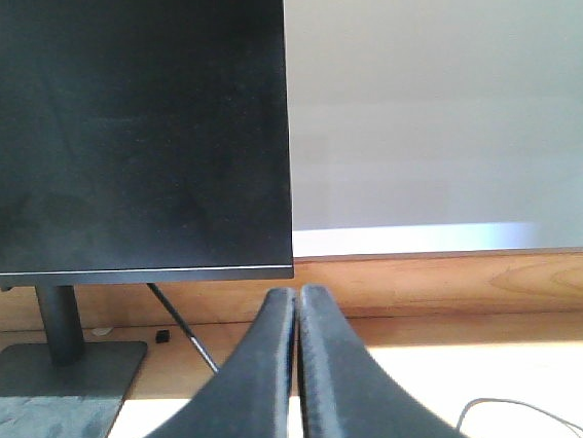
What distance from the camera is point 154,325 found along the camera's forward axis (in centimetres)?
67.6

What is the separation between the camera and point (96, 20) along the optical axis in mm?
387

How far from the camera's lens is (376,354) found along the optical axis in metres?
0.601

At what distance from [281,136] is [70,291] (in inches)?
12.90

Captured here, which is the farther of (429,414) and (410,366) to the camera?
(410,366)

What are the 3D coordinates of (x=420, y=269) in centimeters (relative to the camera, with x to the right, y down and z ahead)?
(16.3, 6.4, 64.3)

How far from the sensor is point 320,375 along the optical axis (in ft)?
0.268

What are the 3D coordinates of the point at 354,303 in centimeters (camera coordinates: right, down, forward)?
(8.2, 11.0, 66.2)

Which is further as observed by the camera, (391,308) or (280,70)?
(391,308)

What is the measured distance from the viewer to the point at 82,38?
1.284ft

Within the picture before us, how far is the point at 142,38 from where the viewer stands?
1.288 ft

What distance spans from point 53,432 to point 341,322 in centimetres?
49.7

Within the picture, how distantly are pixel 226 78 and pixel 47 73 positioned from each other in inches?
5.52

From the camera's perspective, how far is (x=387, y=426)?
0.066 m

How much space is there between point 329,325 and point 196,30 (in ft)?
1.143

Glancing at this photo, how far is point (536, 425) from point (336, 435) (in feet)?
1.686

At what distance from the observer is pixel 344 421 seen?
0.221 feet

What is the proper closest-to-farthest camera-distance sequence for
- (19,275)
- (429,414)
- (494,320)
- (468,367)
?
1. (429,414)
2. (19,275)
3. (468,367)
4. (494,320)

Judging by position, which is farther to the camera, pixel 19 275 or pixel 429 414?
pixel 19 275

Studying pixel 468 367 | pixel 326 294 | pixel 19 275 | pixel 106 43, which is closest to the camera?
pixel 326 294

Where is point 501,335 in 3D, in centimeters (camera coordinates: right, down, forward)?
(25.3, 14.1, 61.9)

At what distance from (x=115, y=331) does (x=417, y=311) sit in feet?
1.286

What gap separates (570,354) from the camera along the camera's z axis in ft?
1.913
